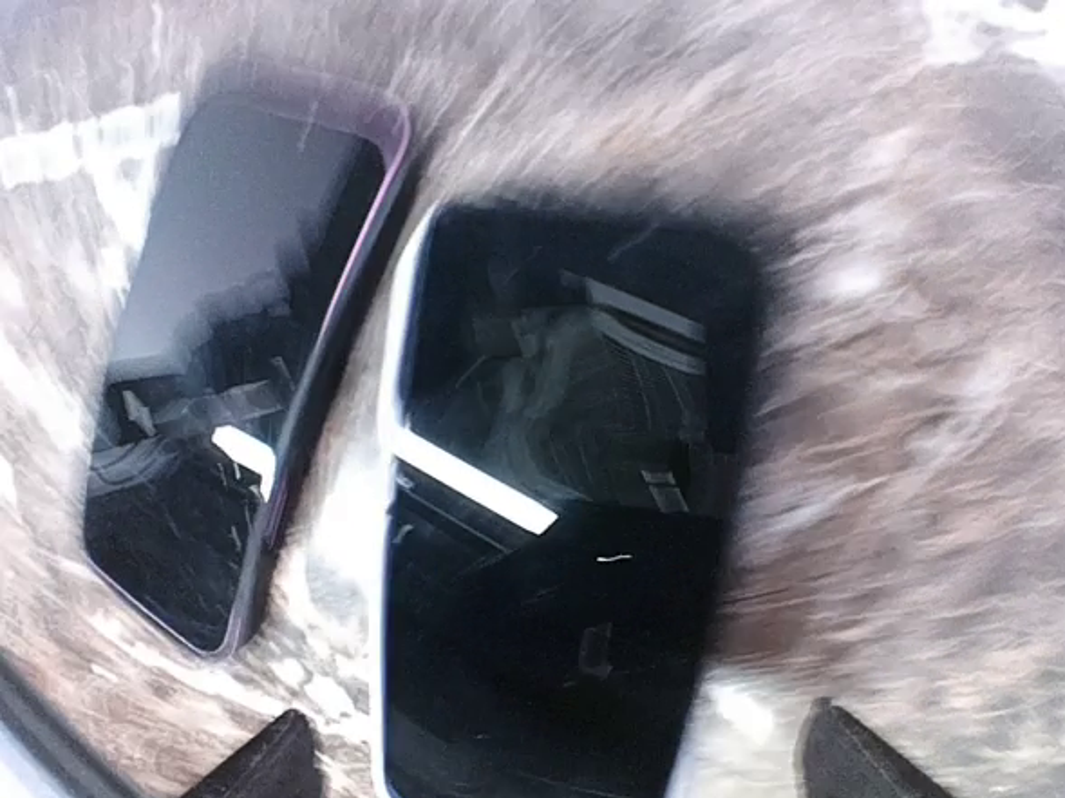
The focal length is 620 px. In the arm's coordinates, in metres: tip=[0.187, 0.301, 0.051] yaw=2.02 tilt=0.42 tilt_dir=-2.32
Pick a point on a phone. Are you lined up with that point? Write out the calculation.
Phone: at (572, 348)
Going straight down, the gripper lands at: (589, 672)
Gap right in the image ≈ -0.004 m
Gap up in the image ≈ 0.067 m
Image right, in the arm's axes = (cos(yaw), sin(yaw)) = (cos(2.02), sin(2.02)) = (-0.434, 0.901)
Image up, in the arm's axes = (-sin(yaw), cos(yaw)) = (-0.901, -0.434)
Move = gap right × image right + gap up × image up = -0.004 × (-0.434, 0.901) + 0.067 × (-0.901, -0.434) = (-0.059, -0.033) m
Target = tip + move = (0.187, 0.301) + (-0.059, -0.033) = (0.128, 0.268) m
Distance to move = √((-0.059)² + (-0.033)²) = 0.068 m
Lined up (within 0.02 m)? 0.068 ≥ 0.02, so no
